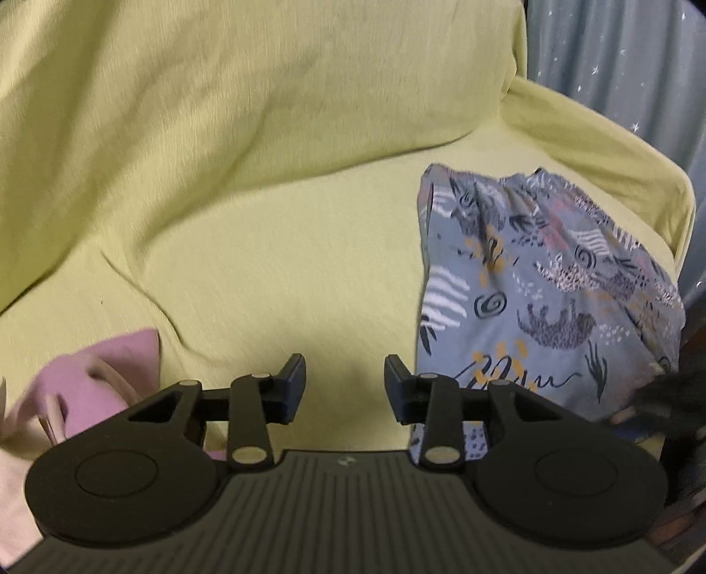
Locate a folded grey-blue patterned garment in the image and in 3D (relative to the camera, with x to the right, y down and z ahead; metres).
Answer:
(543, 292), at (0.203, 0.003, 0.300)

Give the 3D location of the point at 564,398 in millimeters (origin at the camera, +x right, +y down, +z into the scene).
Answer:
(191, 98, 233)

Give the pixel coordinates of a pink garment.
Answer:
[102, 380]

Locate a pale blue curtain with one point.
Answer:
[618, 58]

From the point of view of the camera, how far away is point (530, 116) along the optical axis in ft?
2.154

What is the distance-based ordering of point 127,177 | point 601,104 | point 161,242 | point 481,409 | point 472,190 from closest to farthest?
point 481,409 → point 127,177 → point 161,242 → point 472,190 → point 601,104

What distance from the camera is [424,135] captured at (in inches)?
18.28

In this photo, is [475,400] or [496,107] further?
[496,107]

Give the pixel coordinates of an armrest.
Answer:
(618, 146)

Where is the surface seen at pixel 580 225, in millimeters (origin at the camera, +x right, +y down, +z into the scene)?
(346, -95, 395)

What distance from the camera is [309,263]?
1.033ft

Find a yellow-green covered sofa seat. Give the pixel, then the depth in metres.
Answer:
[283, 247], 0.323 metres

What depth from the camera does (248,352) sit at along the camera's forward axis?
24.4cm

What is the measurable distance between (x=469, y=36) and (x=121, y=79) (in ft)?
1.594

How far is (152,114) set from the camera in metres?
0.212

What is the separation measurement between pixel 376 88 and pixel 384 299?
242 mm

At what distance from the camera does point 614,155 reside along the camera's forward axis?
0.544 m

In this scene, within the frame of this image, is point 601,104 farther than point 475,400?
Yes

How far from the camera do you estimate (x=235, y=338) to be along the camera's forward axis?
0.824 ft

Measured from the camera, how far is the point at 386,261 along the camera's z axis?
330mm

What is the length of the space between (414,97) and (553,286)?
11.59 inches

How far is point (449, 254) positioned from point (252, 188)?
0.234 m
